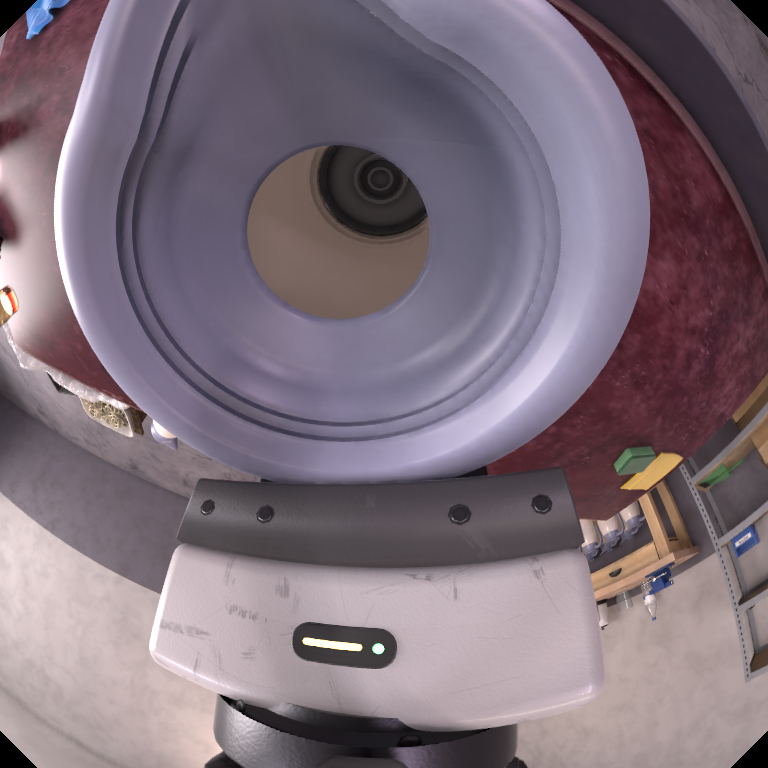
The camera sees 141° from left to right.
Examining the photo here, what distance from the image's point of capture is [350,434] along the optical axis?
0.241 ft

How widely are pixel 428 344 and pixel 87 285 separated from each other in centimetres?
7.6

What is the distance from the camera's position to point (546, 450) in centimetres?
53.0

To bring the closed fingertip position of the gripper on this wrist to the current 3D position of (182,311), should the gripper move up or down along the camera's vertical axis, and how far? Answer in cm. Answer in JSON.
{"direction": "up", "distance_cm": 1.7}

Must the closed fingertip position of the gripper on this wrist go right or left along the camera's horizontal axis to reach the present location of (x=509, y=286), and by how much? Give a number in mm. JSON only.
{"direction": "right", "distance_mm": 24}

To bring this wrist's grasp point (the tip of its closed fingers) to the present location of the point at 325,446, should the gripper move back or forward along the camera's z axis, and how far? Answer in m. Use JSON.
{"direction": "back", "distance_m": 0.060}

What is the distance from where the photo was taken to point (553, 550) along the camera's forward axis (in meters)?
0.05

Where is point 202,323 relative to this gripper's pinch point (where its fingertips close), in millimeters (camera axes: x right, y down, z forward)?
(-46, -14, -65)

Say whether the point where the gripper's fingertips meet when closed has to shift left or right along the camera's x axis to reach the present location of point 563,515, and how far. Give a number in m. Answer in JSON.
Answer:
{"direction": "right", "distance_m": 0.036}

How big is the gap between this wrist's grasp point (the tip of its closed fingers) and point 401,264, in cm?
13.8

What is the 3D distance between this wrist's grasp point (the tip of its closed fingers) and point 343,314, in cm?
5.3

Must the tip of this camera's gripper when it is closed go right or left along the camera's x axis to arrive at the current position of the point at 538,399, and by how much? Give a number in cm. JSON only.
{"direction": "right", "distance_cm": 2.7}

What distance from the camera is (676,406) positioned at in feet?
1.47

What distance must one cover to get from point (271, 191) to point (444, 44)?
0.19m

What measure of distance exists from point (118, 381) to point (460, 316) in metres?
0.08

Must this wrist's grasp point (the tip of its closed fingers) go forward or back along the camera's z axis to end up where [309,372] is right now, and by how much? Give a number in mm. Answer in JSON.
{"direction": "back", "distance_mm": 51}

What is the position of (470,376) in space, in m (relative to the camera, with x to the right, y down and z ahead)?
(0.019, -0.002, 0.066)

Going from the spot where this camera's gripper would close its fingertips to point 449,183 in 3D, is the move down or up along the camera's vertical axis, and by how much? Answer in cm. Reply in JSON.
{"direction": "up", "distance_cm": 3.8}

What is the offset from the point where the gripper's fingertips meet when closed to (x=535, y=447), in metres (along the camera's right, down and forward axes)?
(0.280, 0.118, 0.392)

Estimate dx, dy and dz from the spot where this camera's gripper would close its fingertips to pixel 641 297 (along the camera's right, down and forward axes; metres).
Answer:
(0.355, -0.119, 0.184)
